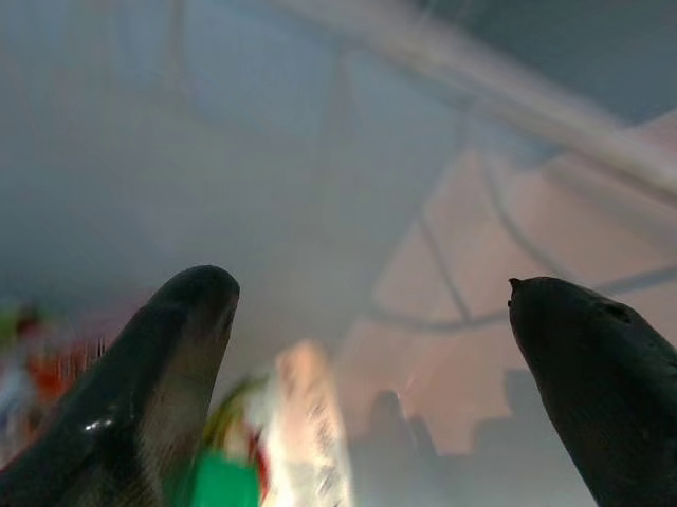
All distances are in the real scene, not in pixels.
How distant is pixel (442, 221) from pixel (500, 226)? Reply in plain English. The vector from pixel (500, 226) to pixel (442, 221) has a length of 0.025 m.
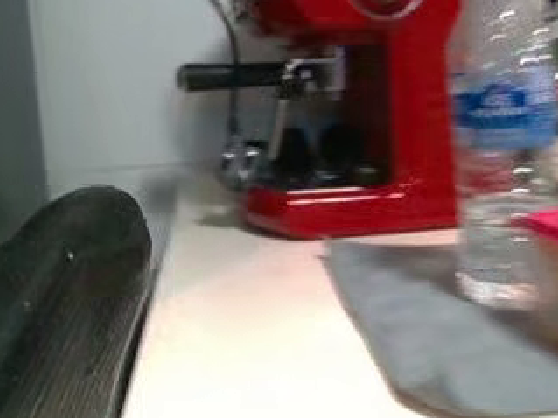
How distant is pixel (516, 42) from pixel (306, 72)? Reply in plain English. The vector from pixel (306, 72) to pixel (516, 42) has a length of 0.286 m.
